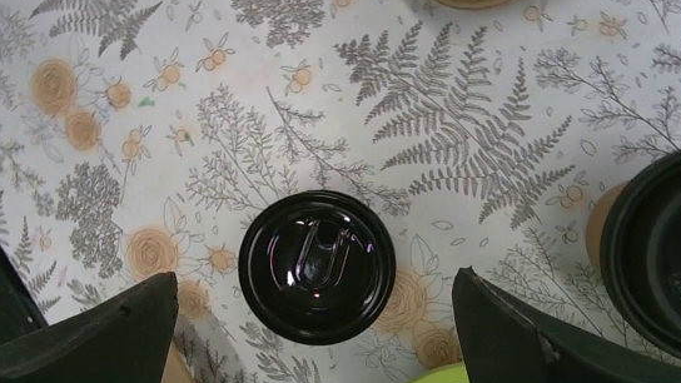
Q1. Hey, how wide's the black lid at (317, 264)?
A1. 8.9 cm

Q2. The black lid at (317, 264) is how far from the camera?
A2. 29.8 cm

